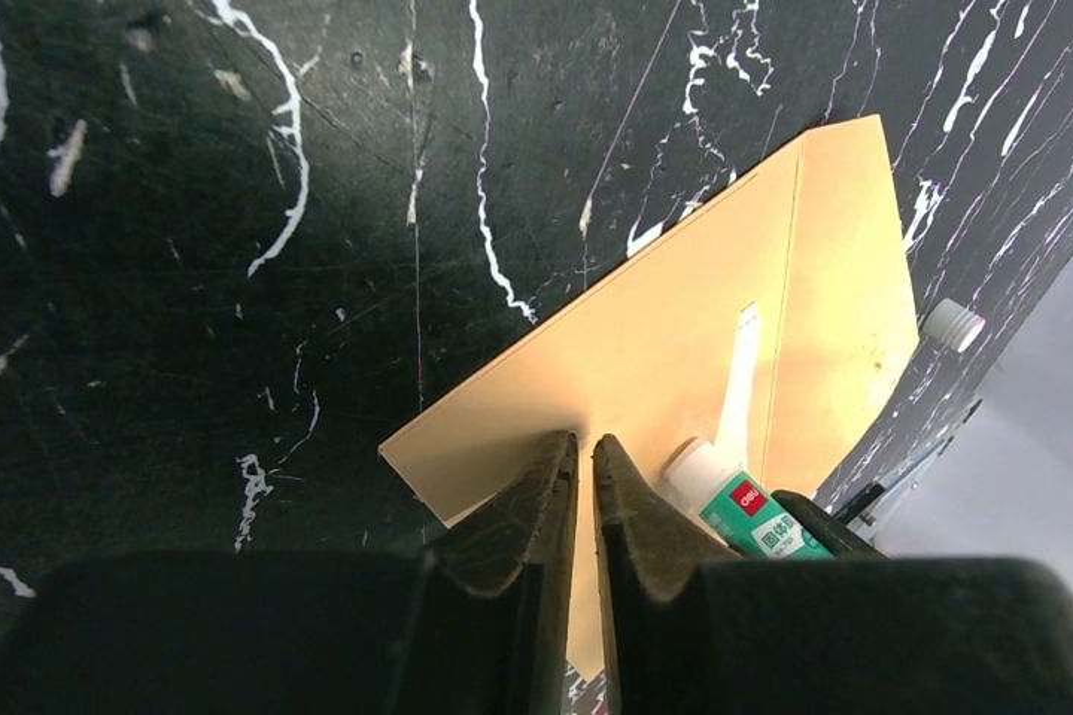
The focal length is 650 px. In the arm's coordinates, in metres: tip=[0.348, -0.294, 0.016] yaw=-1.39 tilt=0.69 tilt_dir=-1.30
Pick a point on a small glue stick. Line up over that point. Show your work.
Small glue stick: pixel (714, 490)
Where the gripper would land: (572, 432)
Offset right in the picture ≈ 0.039 m
Offset up in the picture ≈ -0.044 m
Picture right, in the arm's axes = (cos(yaw), sin(yaw)) = (cos(-1.39), sin(-1.39)) = (0.180, -0.984)
Picture up, in the arm's axes = (-sin(yaw), cos(yaw)) = (0.984, 0.180)
Move = offset right × picture right + offset up × picture up = 0.039 × (0.180, -0.984) + (-0.044) × (0.984, 0.180) = (-0.036, -0.046) m
New position = tip + move = (0.348, -0.294) + (-0.036, -0.046) = (0.312, -0.340) m
Length of the move = √((-0.036)² + (-0.046)²) = 0.058 m
Lined up before the move (within 0.02 m)? 0.058 ≥ 0.02, so no
